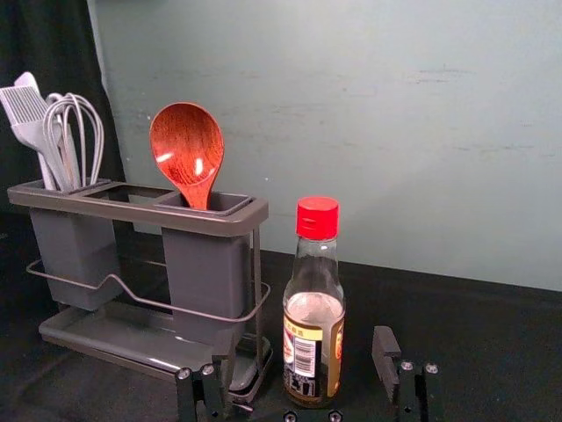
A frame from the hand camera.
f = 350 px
Q: Determine the physical width of the red cap.
A: The red cap: about 3 cm.
